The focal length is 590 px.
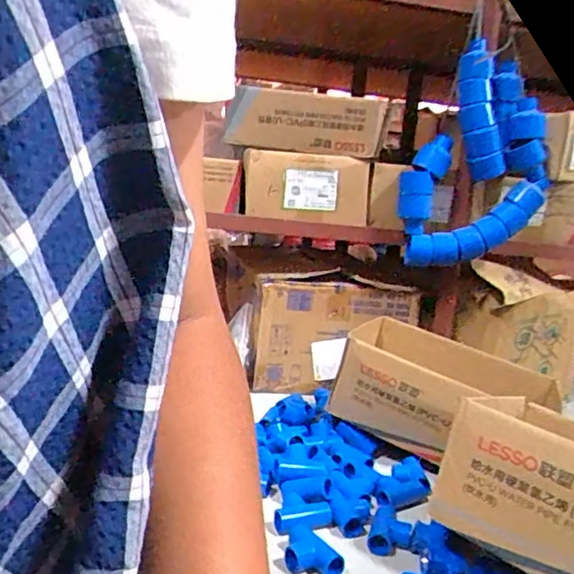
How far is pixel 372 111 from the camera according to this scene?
104.3 cm

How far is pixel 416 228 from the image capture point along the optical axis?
1.060m

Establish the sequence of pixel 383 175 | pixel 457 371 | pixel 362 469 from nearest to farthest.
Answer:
1. pixel 362 469
2. pixel 457 371
3. pixel 383 175

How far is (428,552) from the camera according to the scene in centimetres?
60.9

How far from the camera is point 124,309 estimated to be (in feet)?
0.702

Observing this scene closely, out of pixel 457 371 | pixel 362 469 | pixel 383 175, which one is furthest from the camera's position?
pixel 383 175

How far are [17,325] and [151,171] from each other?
0.062 metres

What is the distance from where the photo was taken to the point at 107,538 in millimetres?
189

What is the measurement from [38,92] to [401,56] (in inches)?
46.90

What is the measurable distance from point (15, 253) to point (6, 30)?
55mm

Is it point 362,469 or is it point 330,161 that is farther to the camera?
point 330,161

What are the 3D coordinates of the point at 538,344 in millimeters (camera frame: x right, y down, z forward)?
(482, 110, 1127)

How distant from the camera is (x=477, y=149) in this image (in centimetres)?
107.2

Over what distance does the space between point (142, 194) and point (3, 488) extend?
0.098 metres

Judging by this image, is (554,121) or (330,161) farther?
(554,121)

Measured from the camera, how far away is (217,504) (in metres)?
0.213

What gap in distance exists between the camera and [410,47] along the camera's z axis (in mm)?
1180

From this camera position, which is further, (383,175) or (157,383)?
(383,175)

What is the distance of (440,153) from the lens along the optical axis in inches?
42.13

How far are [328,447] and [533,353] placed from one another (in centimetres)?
52.1

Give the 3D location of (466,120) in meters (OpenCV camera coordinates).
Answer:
(0.344, -0.318, 1.125)

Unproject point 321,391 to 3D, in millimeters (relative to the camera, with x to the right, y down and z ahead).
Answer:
(62, 191, 1068)

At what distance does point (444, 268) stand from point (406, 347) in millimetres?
187
